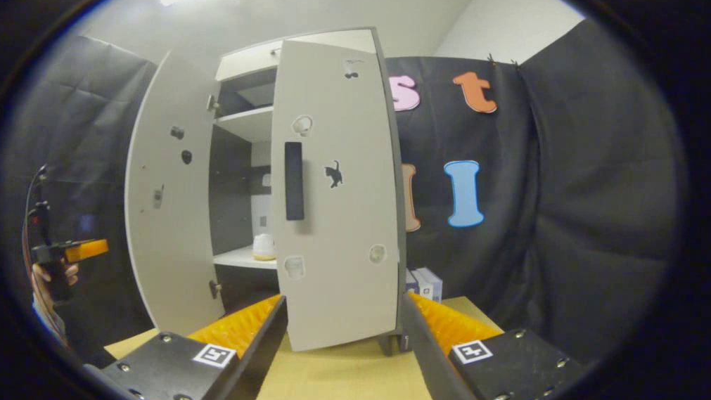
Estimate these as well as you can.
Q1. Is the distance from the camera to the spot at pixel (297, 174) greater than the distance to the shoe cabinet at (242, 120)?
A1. no

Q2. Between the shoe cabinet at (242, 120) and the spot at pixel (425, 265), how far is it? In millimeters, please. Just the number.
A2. 922

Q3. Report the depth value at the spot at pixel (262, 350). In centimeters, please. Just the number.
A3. 7.9

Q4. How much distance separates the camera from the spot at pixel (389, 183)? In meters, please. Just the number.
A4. 0.454

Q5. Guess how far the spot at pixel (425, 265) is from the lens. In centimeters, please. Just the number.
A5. 90.0

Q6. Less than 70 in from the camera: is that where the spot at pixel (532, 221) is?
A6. yes

